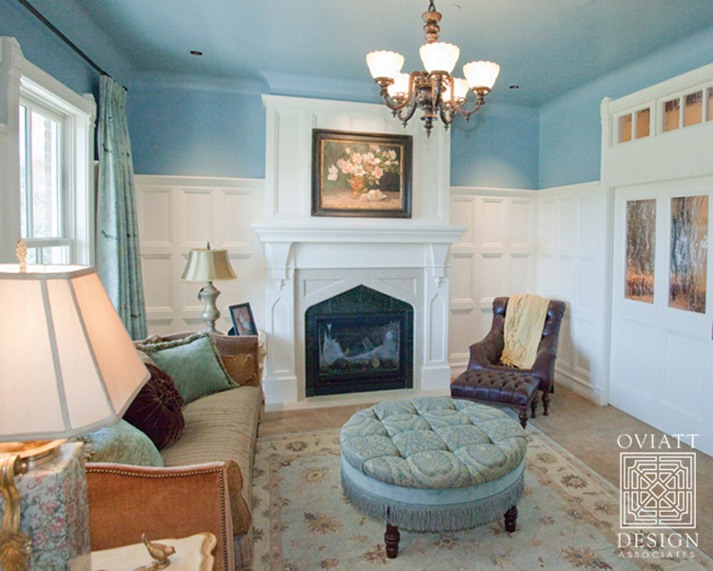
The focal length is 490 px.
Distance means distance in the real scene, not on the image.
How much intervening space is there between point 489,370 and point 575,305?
119 centimetres

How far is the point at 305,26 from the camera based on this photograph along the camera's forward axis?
3152 millimetres

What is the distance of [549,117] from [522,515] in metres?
3.85

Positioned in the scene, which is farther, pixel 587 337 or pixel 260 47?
pixel 587 337

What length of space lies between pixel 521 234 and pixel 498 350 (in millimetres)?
1334

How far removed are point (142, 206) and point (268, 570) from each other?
10.5 ft

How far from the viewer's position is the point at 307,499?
272cm

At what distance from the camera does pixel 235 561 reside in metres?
1.78

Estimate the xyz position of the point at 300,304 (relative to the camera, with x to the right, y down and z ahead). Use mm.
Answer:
(-491, 164, 4301)

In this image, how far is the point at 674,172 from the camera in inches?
134

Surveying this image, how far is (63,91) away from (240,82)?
5.85 feet

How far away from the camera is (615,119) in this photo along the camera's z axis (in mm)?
3959

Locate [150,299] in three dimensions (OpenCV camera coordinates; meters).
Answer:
(-1.81, 0.12, 4.30)

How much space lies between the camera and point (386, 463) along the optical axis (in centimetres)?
220

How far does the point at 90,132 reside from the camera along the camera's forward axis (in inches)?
128

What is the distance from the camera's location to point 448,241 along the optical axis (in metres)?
4.41

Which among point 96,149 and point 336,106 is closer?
point 96,149

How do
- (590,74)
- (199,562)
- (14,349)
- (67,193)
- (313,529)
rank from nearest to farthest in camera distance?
(14,349), (199,562), (313,529), (67,193), (590,74)

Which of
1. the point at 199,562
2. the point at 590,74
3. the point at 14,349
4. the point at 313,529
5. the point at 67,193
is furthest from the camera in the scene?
the point at 590,74

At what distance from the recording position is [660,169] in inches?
139

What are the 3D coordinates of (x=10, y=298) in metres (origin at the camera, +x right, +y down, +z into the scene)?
(-0.62, 0.02, 0.87)

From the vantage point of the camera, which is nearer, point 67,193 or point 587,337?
point 67,193

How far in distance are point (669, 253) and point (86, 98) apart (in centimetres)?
418
